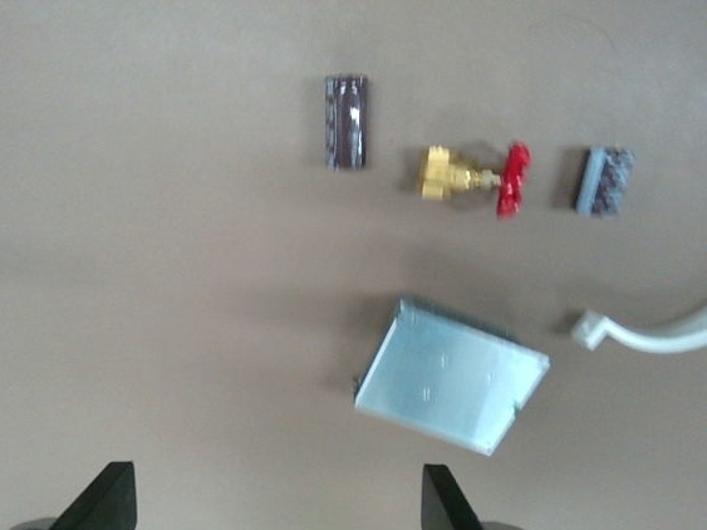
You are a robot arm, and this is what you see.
does the gripper need to shift left to line up with the dark brown cylindrical capacitor
no

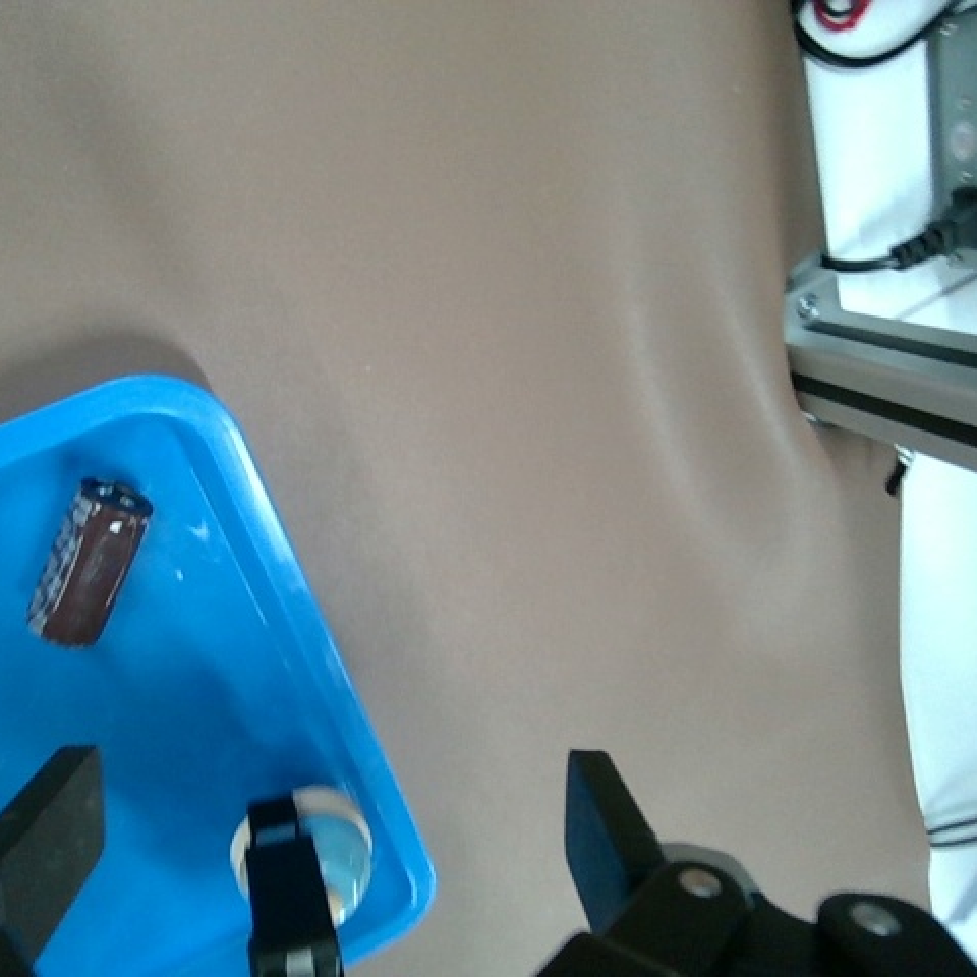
does the gripper need to shift left to line up with the dark brown cylindrical capacitor
yes

